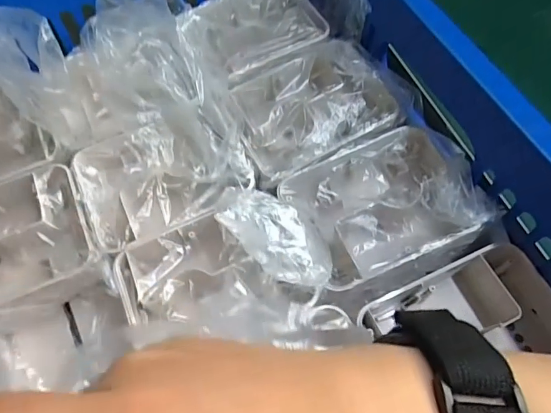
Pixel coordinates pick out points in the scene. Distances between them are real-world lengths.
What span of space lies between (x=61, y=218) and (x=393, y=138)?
0.269 meters

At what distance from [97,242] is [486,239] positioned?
0.940ft

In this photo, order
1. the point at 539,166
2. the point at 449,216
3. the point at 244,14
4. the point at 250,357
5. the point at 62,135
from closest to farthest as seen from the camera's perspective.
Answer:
the point at 250,357 → the point at 539,166 → the point at 449,216 → the point at 62,135 → the point at 244,14

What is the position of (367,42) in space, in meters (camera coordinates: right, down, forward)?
(0.081, -0.144, 0.377)

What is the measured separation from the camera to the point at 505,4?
1.922ft

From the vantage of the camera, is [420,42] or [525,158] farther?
[420,42]

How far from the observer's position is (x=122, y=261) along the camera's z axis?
0.310 metres

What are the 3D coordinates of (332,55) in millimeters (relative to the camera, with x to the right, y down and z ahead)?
(49, -132, 374)

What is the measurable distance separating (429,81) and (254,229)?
0.567ft

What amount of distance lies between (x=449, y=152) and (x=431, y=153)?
0.015 metres

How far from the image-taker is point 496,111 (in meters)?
0.268

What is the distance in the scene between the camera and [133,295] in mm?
297

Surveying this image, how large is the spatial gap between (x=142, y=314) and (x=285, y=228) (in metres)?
0.113

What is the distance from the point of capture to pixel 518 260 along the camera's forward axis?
11.62 inches

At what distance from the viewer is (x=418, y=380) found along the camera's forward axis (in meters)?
0.131

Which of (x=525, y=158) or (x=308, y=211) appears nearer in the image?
(x=525, y=158)

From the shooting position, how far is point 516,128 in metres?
0.259

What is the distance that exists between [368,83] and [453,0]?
0.402 metres

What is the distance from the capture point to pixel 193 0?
16.19 inches

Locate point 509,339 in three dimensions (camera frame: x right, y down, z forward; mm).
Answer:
(163, 92, 298)

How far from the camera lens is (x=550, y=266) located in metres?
0.295

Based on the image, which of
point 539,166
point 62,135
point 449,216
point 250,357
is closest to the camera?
point 250,357
